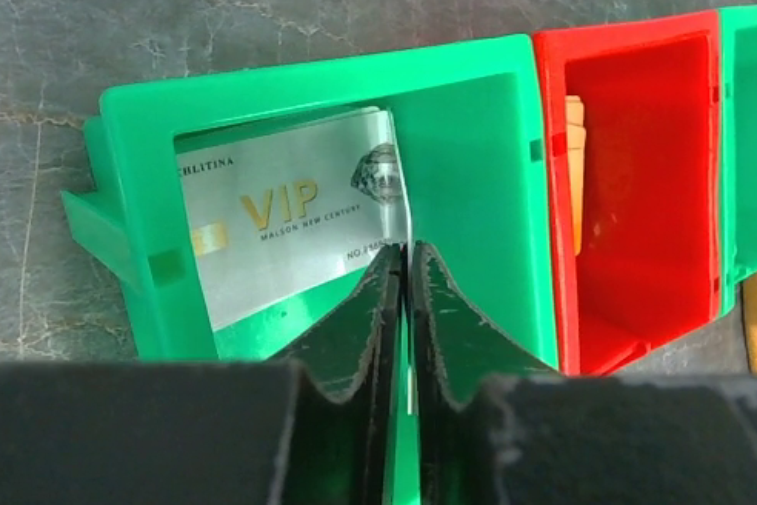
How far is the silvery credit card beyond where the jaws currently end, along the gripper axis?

Estimated 4.1 cm.

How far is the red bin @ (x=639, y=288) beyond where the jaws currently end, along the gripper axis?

Estimated 7.4 cm.

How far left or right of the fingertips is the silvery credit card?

Looks like 3.8 cm left.

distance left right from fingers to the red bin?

Maybe 11.6 cm right.

